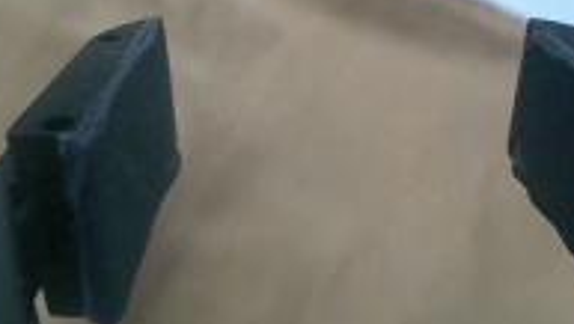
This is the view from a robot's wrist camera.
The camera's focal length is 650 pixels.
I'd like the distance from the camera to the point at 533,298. 16.3 centimetres
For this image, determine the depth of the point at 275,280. 15.8 centimetres
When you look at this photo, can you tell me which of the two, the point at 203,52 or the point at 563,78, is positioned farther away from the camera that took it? the point at 203,52
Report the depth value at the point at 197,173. 16.8 centimetres
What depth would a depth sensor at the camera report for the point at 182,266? 15.6 centimetres
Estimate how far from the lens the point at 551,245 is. 17.0 centimetres
